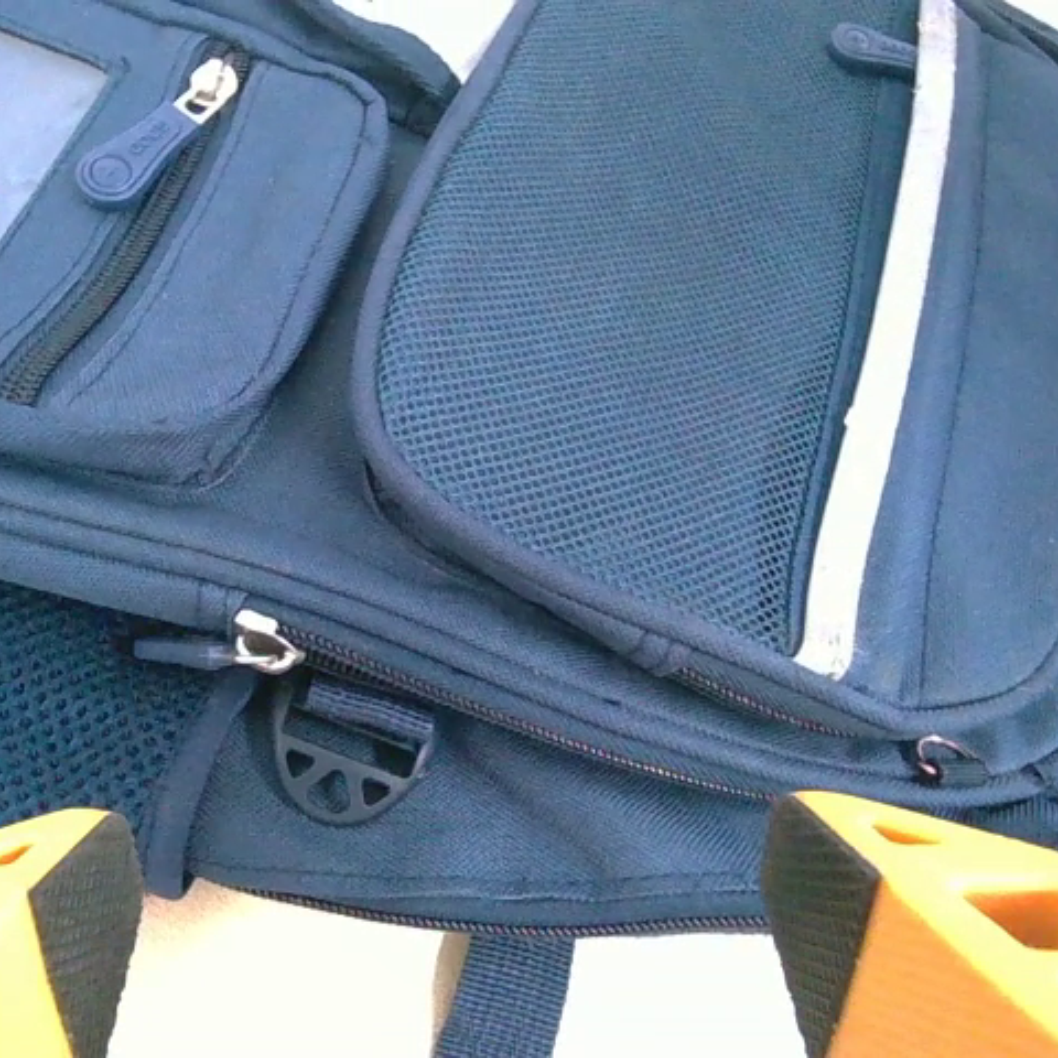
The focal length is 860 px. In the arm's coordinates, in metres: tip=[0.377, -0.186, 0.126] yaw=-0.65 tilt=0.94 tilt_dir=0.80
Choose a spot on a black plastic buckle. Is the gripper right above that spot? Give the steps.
Black plastic buckle: at (338, 761)
Going straight down, the gripper lands at: (377, 884)
Gap right in the image ≈ -0.009 m
Gap up in the image ≈ 0.020 m
Image right, in the arm's axes = (cos(yaw), sin(yaw)) = (cos(-0.65), sin(-0.65)) = (0.796, -0.605)
Image up, in the arm's axes = (-sin(yaw), cos(yaw)) = (0.605, 0.796)
Move = gap right * image right + gap up * image up = -0.009 * (0.796, -0.605) + 0.020 * (0.605, 0.796) = (0.005, 0.021) m
Target = tip + move = (0.377, -0.186) + (0.005, 0.021) = (0.382, -0.165) m
Distance to move = sqrt(0.005^2 + 0.021^2) = 0.022 m
Lined up (within 0.02 m)? 0.022 >= 0.02, so no
